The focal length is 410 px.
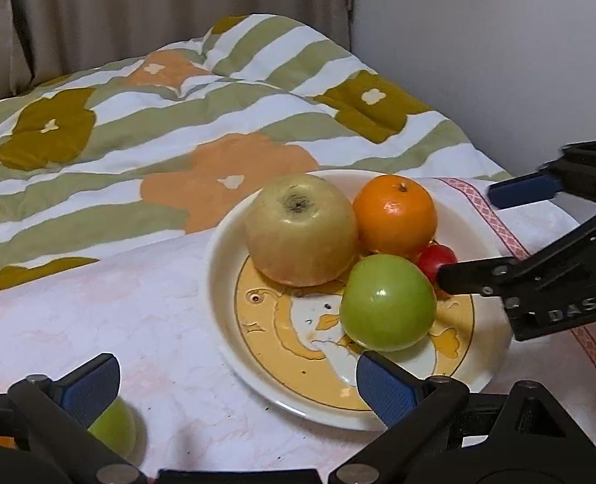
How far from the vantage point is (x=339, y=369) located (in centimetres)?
23.1

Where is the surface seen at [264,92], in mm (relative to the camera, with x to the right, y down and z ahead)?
(-59, -295, 768)

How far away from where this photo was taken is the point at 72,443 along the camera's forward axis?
63mm

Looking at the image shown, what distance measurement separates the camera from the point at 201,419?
21.1 cm

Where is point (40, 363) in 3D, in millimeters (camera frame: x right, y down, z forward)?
(-172, 82, 226)

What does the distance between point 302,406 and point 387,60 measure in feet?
4.051

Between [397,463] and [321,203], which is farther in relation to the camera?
[321,203]

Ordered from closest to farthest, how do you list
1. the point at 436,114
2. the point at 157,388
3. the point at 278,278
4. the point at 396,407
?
the point at 396,407, the point at 157,388, the point at 278,278, the point at 436,114

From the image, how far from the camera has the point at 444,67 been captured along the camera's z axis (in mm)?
974

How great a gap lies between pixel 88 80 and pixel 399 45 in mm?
904

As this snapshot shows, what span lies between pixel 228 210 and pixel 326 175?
306mm

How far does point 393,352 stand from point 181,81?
88.9 cm

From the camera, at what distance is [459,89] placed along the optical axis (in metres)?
0.953

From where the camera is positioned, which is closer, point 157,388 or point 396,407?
point 396,407

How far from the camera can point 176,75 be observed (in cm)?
92.8

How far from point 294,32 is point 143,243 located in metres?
0.692

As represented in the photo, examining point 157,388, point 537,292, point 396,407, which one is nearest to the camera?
point 396,407

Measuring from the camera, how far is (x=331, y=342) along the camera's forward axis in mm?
244

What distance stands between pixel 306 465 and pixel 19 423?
0.163 metres

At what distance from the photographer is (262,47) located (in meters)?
0.940

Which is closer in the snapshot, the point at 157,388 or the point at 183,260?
the point at 157,388

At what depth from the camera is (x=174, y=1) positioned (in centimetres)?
105.8

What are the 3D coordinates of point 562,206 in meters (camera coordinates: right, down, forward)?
(0.584, -0.085, 0.754)
